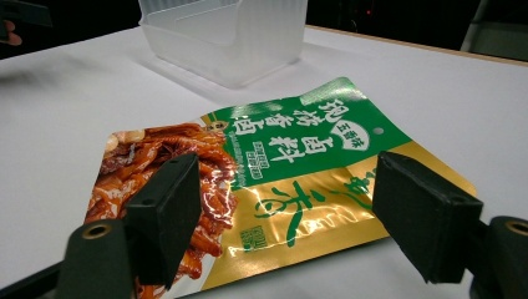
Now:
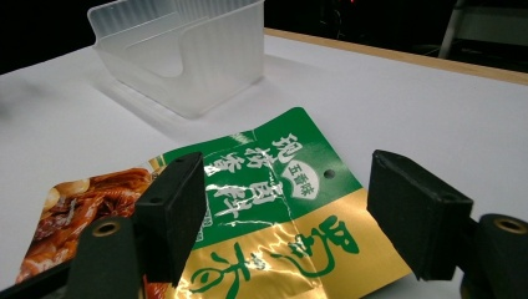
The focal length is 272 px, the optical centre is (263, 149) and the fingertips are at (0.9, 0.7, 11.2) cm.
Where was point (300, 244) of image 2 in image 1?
[356, 185]
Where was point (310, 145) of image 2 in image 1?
[357, 108]
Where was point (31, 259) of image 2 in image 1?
[100, 188]
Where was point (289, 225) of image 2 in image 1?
[343, 170]
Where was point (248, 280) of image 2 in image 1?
[310, 210]
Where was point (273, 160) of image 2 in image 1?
[320, 120]
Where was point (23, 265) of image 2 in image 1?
[94, 192]
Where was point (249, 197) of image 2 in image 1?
[302, 147]
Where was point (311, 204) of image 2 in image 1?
[363, 154]
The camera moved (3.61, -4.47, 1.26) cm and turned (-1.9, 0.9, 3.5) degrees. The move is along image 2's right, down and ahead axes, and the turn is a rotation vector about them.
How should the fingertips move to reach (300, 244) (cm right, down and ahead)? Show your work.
Same point in image 1: (356, 185)
Lens distortion: small
With the camera's turn undone = (356, 185) rotated by (1.9, -0.9, -3.5) degrees = (353, 170)
Shift in y = 170 - 244 = -74 px
Pixels from centre = 170 - 149 = 21 px
Depth = (focal length · move down - pixels from centre · move ahead) / shift = (272 · (-4.47) - 21 · 1.26) / (-74) = (-1215.84 - 26.46) / (-74) = -1242.3 / (-74) = 16.8 cm
Right of the camera = (x - centre x) · depth / focal length = (300 - 263) · 16.8 / 272 = 2.3 cm
Down from the camera = (y - centre y) · depth / focal length = (244 - 149) · 16.8 / 272 = 5.9 cm
From the fingertips = (right, down, depth) - fingertips = (2.3, 5.9, 16.8) - (0.9, 0.7, 11.2) = (1.4, 5.2, 5.6) cm
Would the fingertips close on that exact spot? no
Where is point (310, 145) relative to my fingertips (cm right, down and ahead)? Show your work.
Same point in image 1: (357, 108)
Lens distortion: small
With the camera's turn undone = (357, 108) rotated by (1.9, -0.9, -3.5) degrees = (350, 93)
Shift in y = 93 - 145 = -52 px
Pixels from centre = 93 - 149 = -56 px
Depth = (focal length · move down - pixels from centre · move ahead) / shift = (272 · (-4.47) - (-56) · 1.26) / (-52) = (-1215.84 - (-70.56)) / (-52) = -1145.28 / (-52) = 22.0 cm
Right of the camera = (x - centre x) · depth / focal length = (310 - 263) · 22.0 / 272 = 3.8 cm
Down from the camera = (y - centre y) · depth / focal length = (145 - 149) · 22.0 / 272 = -0.3 cm
From the fingertips = (right, down, depth) - fingertips = (3.8, -0.3, 22.0) - (0.9, 0.7, 11.2) = (2.9, -1.0, 10.8) cm
Would the fingertips close on that exact spot? no
